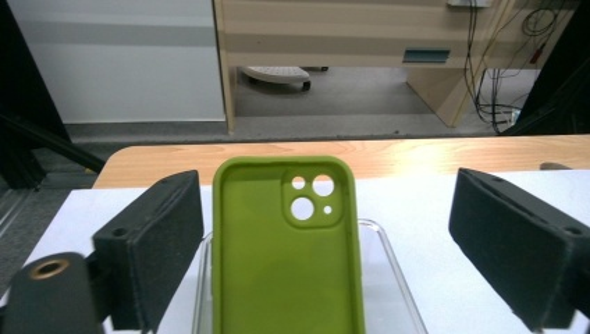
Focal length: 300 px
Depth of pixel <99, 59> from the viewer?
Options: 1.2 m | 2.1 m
1.2 m
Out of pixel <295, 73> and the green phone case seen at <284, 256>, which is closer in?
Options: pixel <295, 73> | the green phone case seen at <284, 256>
the green phone case seen at <284, 256>
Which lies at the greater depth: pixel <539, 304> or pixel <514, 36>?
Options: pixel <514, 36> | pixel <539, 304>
pixel <514, 36>
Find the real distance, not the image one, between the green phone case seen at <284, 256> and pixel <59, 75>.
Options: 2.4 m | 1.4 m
1.4 m
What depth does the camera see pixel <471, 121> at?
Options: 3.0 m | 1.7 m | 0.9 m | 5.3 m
1.7 m
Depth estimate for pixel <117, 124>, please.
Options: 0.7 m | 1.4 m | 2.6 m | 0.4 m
1.4 m
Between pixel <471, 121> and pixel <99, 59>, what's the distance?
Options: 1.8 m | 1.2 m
1.8 m
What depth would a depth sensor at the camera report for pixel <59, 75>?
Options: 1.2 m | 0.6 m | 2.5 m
1.2 m
